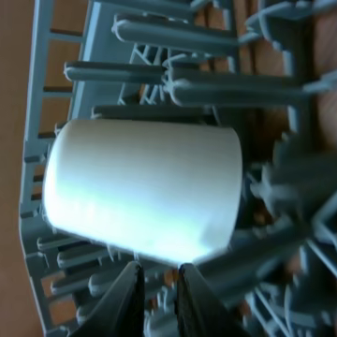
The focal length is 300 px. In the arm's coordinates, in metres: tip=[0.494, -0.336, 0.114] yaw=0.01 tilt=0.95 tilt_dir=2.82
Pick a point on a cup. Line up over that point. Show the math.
Cup: at (144, 191)
Going straight down, the gripper lands at: (312, 218)
Gap right in the image ~ -0.040 m
Gap up in the image ~ 0.017 m
Image right, in the arm's axes = (cos(yaw), sin(yaw)) = (cos(0.01), sin(0.01)) = (1.000, 0.010)
Image up, in the arm's axes = (-sin(yaw), cos(yaw)) = (-0.010, 1.000)
Move = gap right * image right + gap up * image up = -0.040 * (1.000, 0.010) + 0.017 * (-0.010, 1.000) = (-0.040, 0.017) m
New position = tip + move = (0.494, -0.336) + (-0.040, 0.017) = (0.454, -0.319) m
Length of the move = sqrt((-0.040)**2 + 0.017**2) = 0.043 m
Already lined up (within 0.02 m)? 0.043 >= 0.02, so no
